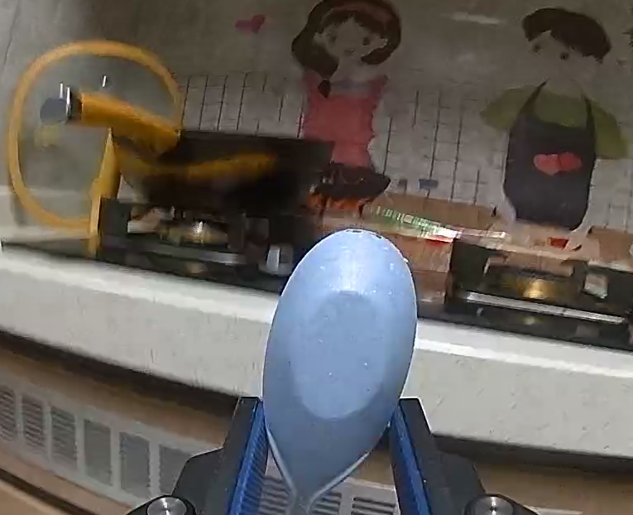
Input: Locate a blue spoon with one point. Not visible? Then just say None.
Output: (338, 351)
